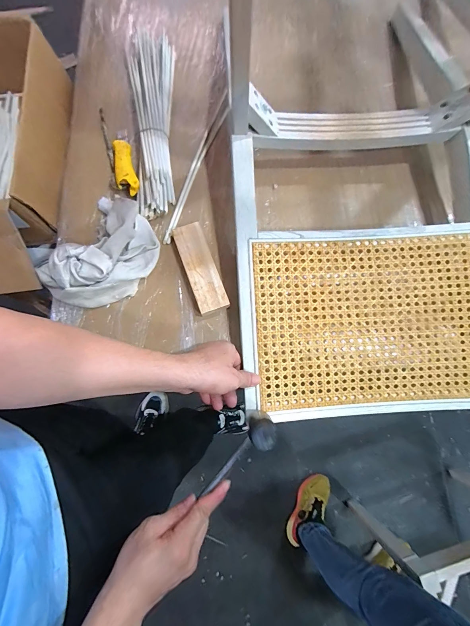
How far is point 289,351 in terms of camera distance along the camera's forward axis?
455 millimetres

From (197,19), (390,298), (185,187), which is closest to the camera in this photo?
(390,298)

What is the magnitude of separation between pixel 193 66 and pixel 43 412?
783 millimetres

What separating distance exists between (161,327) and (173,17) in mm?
763

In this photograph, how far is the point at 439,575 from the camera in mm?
663

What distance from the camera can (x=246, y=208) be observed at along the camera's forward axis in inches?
18.14

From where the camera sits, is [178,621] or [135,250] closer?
[135,250]

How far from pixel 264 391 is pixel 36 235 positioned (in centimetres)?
51.6

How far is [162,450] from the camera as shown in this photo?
0.692 metres

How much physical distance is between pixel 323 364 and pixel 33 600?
1.515 feet

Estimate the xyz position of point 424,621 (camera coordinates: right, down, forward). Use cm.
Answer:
(35.2, 57.3, 52.5)

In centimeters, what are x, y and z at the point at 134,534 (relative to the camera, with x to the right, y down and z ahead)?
(-12.3, 27.2, 34.7)

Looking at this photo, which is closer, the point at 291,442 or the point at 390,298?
the point at 390,298

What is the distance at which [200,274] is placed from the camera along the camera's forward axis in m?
0.485

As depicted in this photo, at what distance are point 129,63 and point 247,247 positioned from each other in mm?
550

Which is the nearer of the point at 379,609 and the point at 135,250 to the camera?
the point at 135,250

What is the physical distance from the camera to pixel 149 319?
491mm

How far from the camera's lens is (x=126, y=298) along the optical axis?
0.495m

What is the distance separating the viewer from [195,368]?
14.19 inches

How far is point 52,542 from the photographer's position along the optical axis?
0.350 m

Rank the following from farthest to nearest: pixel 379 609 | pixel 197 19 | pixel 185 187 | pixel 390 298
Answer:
1. pixel 197 19
2. pixel 379 609
3. pixel 185 187
4. pixel 390 298

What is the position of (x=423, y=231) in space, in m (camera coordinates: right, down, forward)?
(0.317, -0.137, 0.476)

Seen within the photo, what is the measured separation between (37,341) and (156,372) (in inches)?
4.84
